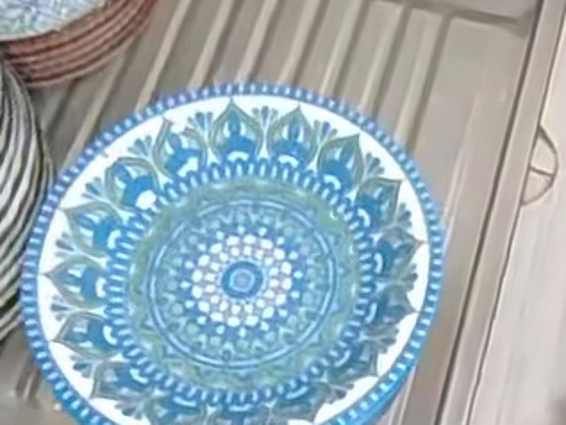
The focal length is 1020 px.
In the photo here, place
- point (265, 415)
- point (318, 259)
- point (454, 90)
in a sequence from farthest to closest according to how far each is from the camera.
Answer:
1. point (454, 90)
2. point (318, 259)
3. point (265, 415)

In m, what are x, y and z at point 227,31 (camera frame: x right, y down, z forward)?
(-0.043, -0.143, 0.825)

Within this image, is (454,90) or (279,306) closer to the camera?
(279,306)

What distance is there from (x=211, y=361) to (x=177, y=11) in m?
0.35

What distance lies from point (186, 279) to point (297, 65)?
283 mm

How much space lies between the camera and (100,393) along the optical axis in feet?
1.79

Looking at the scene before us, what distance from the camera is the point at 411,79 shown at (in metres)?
0.80

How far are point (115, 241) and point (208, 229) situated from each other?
0.05m

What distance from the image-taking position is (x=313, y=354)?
1.843ft

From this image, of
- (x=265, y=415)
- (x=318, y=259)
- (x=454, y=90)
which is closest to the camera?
(x=265, y=415)

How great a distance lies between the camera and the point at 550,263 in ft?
2.21

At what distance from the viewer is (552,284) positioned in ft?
2.19

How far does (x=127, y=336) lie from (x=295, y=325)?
3.75 inches

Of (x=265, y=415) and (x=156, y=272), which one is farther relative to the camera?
(x=156, y=272)

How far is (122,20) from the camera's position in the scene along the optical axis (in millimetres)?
722

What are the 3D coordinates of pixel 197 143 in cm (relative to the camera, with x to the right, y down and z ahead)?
(-5.1, -4.1, 62.4)

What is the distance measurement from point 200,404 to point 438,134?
0.34 meters

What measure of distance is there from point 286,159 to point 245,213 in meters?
0.04

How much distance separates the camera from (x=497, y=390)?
0.64 meters

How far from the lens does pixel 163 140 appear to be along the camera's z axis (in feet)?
2.04

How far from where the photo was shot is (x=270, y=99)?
61.4 centimetres

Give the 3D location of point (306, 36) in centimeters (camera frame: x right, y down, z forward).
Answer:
(1.9, -13.8, 81.7)

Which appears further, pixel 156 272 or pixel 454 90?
pixel 454 90
